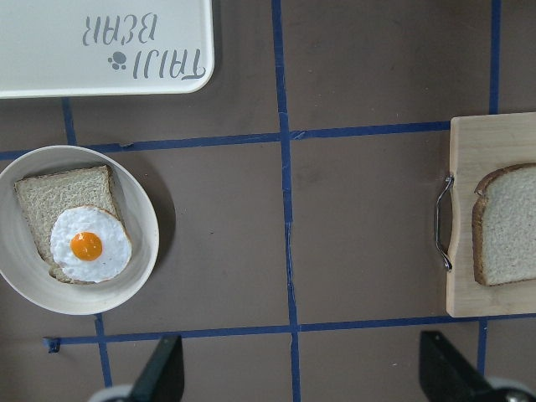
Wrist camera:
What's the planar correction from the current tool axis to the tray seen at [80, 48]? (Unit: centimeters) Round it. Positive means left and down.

[22, -20]

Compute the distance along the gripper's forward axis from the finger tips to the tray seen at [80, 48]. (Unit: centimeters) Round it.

29

